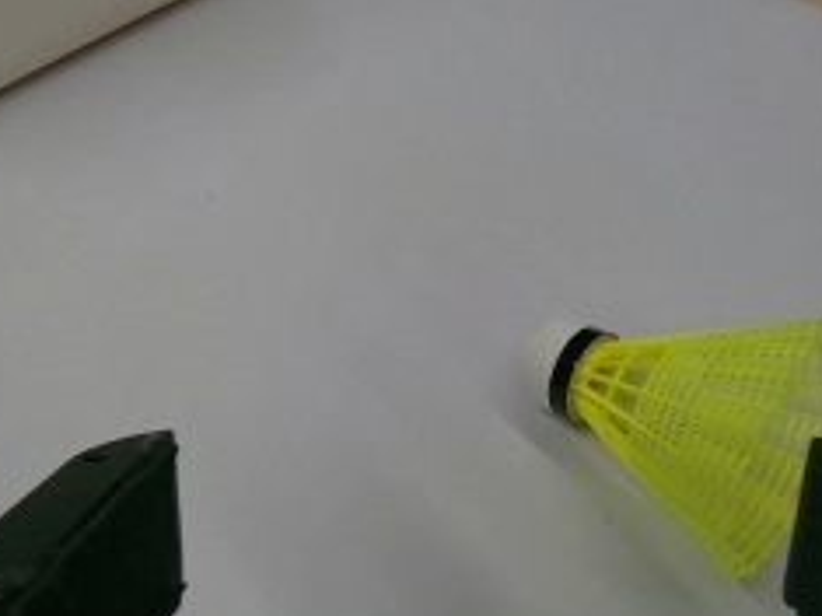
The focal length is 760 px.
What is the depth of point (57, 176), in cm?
30.1
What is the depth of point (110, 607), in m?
0.080
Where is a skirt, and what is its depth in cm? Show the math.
Pixel: (718, 421)
Endpoints: (644, 487), (808, 320)
Size in pixels = √((808 − 644)² + (487 − 320)²) = 234 px
True size ≈ 5.2 cm
Distance = focal length × true size / size in pixels = 760 × 5.2 / 234 = 16.9 cm
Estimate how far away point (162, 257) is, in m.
0.271
